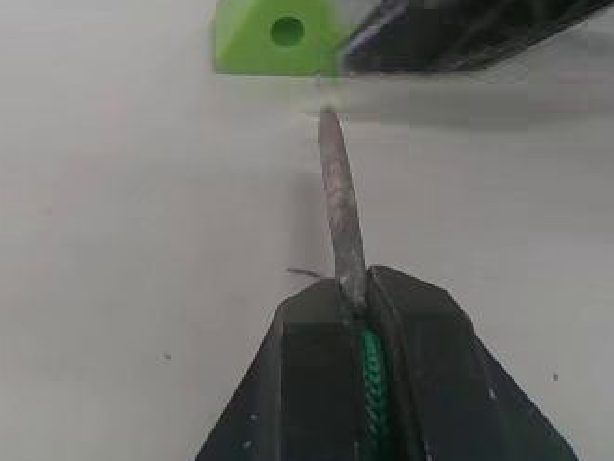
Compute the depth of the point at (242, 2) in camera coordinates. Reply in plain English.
Measured from the camera, the point at (242, 2) is 16.7 cm away.
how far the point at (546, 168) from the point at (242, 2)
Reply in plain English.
The distance of the point at (546, 168) from the point at (242, 2) is about 7.7 cm.
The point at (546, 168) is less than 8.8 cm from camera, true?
nope
